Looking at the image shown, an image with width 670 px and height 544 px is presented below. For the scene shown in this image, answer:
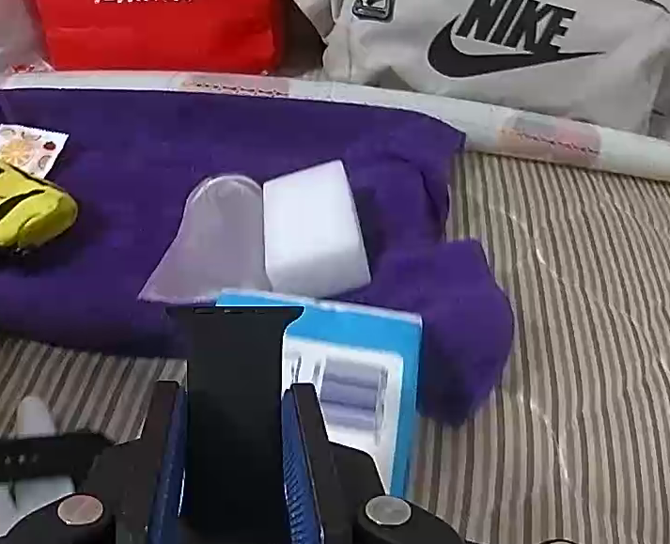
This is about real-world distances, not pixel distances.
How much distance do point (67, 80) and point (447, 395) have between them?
14.75 inches

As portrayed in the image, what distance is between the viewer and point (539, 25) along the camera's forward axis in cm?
39.8

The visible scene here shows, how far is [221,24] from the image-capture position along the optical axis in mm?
455

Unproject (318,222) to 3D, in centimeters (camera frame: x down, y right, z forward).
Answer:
(-2.6, -0.9, 30.2)

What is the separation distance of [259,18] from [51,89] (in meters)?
0.185

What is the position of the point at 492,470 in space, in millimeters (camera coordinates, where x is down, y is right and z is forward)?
(94, 78, 259)

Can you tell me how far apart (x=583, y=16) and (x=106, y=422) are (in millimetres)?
431

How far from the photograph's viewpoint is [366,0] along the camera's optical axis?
42.2cm

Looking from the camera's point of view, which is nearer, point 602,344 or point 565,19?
point 602,344

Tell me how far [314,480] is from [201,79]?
1.300 ft

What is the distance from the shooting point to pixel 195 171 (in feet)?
1.283

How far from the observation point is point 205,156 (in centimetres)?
40.2

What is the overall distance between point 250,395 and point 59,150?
0.341m

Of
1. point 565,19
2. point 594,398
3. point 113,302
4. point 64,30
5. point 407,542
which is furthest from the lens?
point 64,30

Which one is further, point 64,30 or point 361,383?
point 64,30

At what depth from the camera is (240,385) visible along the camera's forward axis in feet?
0.396

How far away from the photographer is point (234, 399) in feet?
0.388

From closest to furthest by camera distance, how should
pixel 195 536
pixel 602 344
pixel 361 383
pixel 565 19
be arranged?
1. pixel 195 536
2. pixel 361 383
3. pixel 602 344
4. pixel 565 19

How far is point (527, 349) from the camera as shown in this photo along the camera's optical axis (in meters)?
0.312

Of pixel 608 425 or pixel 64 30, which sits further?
pixel 64 30

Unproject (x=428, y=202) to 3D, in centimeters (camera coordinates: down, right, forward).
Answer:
(-4.1, 5.6, 33.9)

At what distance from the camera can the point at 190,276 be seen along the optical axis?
29.8 centimetres

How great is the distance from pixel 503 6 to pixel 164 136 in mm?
278
